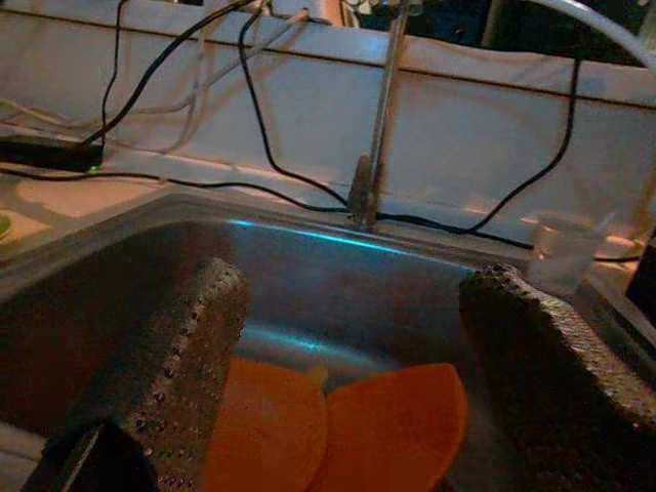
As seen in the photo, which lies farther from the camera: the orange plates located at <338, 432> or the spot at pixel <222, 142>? The spot at pixel <222, 142>.
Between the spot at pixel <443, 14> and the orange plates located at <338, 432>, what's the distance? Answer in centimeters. 53.5 cm.
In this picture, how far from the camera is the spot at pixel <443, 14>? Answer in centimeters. 54.9 cm.
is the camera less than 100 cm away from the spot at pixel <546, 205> Yep.
